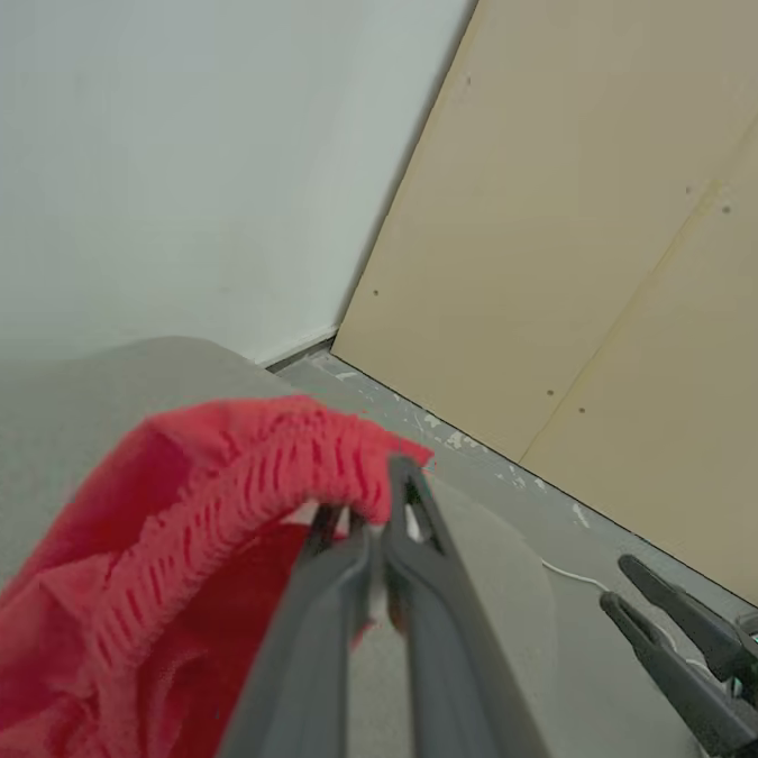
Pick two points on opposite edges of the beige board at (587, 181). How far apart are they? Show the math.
Real size ~ 56.7 cm
Edge pixels: (440, 92), (674, 234)
Apparent size = sqrt((674 - 440)**2 + (234 - 92)**2) = 274 px
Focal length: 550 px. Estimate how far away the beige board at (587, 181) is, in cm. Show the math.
Depth = focal length * real size / apparent size = 550 * 56.7 / 274 = 113.8 cm
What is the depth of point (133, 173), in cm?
61.3
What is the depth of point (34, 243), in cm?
54.5
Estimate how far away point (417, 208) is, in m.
1.300
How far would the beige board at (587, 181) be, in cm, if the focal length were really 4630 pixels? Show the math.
Depth = focal length * real size / apparent size = 4630 * 56.7 / 274 = 958.1 cm
